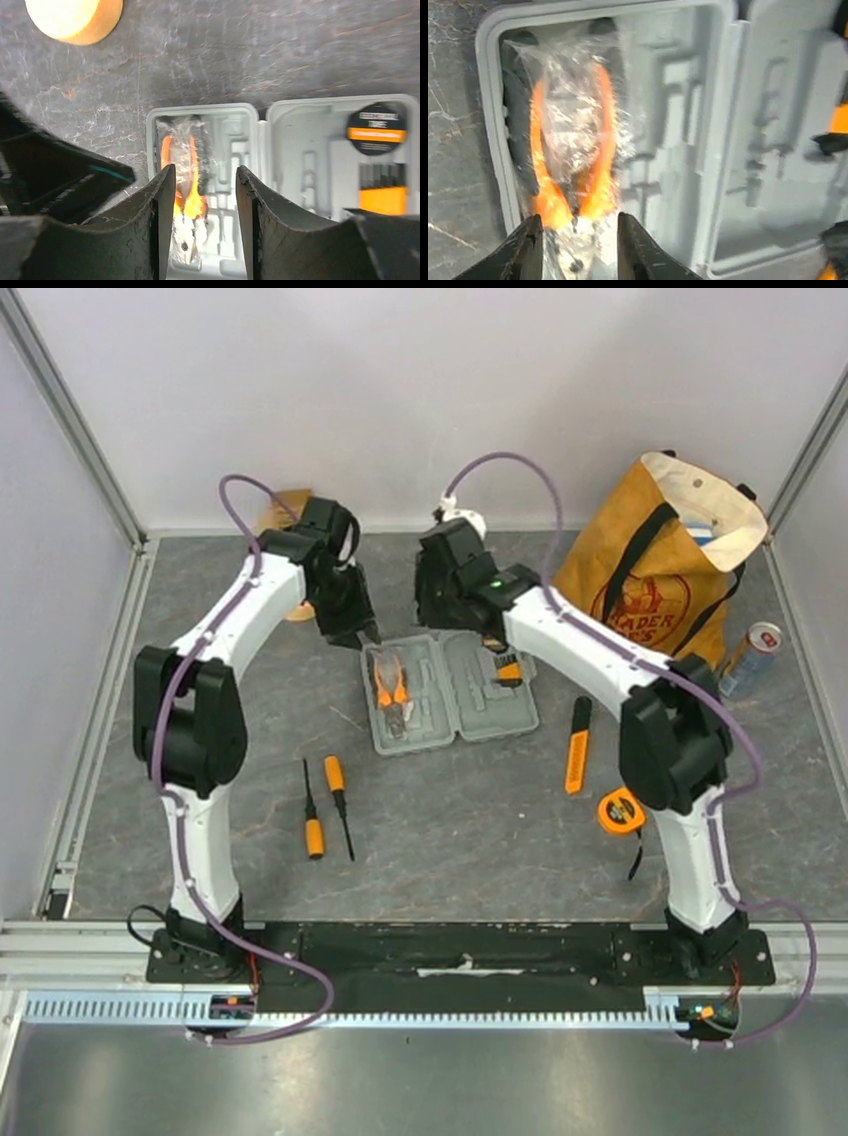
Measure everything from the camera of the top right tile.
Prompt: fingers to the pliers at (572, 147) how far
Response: 7 cm.

